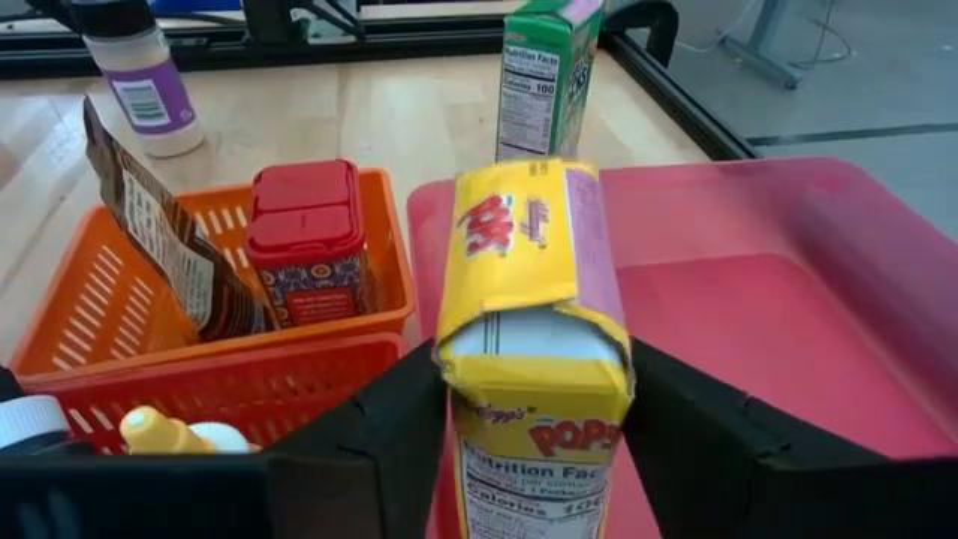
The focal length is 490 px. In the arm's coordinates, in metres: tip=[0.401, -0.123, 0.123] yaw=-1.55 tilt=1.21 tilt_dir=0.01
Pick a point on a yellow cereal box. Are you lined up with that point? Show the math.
Yellow cereal box: at (533, 339)
Spot straight below the gripper: (529, 355)
Error right in the image ≈ -0.002 m
Error up in the image ≈ -0.015 m, after correcting for the viewing angle (in raw pixels, the point is above the landing spot)
Image right, in the arm's axes = (cos(yaw), sin(yaw)) = (cos(-1.55), sin(-1.55)) = (0.021, -1.000)
Image up, in the arm's axes = (-sin(yaw), cos(yaw)) = (1.000, 0.021)
Move = error right * image right + error up * image up = -0.002 * (0.021, -1.000) + (-0.015) * (1.000, 0.021) = (-0.015, 0.002) m
Target = tip + move = (0.401, -0.123) + (-0.015, 0.002) = (0.386, -0.121) m
Length of the move = sqrt((-0.015)^2 + 0.002^2) = 0.015 m
Lined up (within 0.02 m)? 0.015 < 0.02, so yes
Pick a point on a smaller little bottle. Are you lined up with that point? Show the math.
Smaller little bottle: at (154, 433)
Spot straight below the gripper: (529, 355)
Error right in the image ≈ -0.075 m
Error up in the image ≈ -0.019 m
Image right, in the arm's axes = (cos(yaw), sin(yaw)) = (cos(-1.55), sin(-1.55)) = (0.021, -1.000)
Image up, in the arm's axes = (-sin(yaw), cos(yaw)) = (1.000, 0.021)
Move = error right * image right + error up * image up = -0.075 * (0.021, -1.000) + (-0.019) * (1.000, 0.021) = (-0.021, 0.075) m
Target = tip + move = (0.401, -0.123) + (-0.021, 0.075) = (0.380, -0.048) m
Length of the move = sqrt((-0.021)^2 + 0.075^2) = 0.078 m
Lined up (within 0.02 m)? 0.078 >= 0.02, so no
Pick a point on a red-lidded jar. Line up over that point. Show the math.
Red-lidded jar: at (304, 231)
Spot straight below the gripper: (529, 355)
Error right in the image ≈ -0.081 m
Error up in the image ≈ 0.087 m
Image right, in the arm's axes = (cos(yaw), sin(yaw)) = (cos(-1.55), sin(-1.55)) = (0.021, -1.000)
Image up, in the arm's axes = (-sin(yaw), cos(yaw)) = (1.000, 0.021)
Move = error right * image right + error up * image up = -0.081 * (0.021, -1.000) + 0.087 * (1.000, 0.021) = (0.085, 0.083) m
Target = tip + move = (0.401, -0.123) + (0.085, 0.083) = (0.486, -0.040) m
Length of the move = sqrt(0.085^2 + 0.083^2) = 0.119 m
Lined up before the move (within 0.02 m)? 0.119 >= 0.02, so no
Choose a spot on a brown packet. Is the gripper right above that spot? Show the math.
Brown packet: at (220, 306)
Spot straight below the gripper: (529, 355)
Error right in the image ≈ -0.127 m
Error up in the image ≈ 0.085 m
Image right, in the arm's axes = (cos(yaw), sin(yaw)) = (cos(-1.55), sin(-1.55)) = (0.021, -1.000)
Image up, in the arm's axes = (-sin(yaw), cos(yaw)) = (1.000, 0.021)
Move = error right * image right + error up * image up = -0.127 * (0.021, -1.000) + 0.085 * (1.000, 0.021) = (0.082, 0.129) m
Target = tip + move = (0.401, -0.123) + (0.082, 0.129) = (0.483, 0.006) m
Length of the move = sqrt(0.082^2 + 0.129^2) = 0.153 m
Lined up (within 0.02 m)? 0.153 >= 0.02, so no
